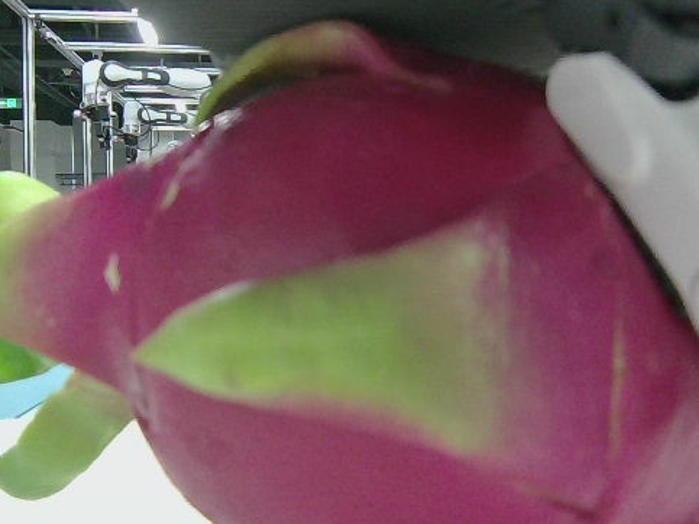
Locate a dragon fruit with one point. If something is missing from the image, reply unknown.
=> x=384, y=369
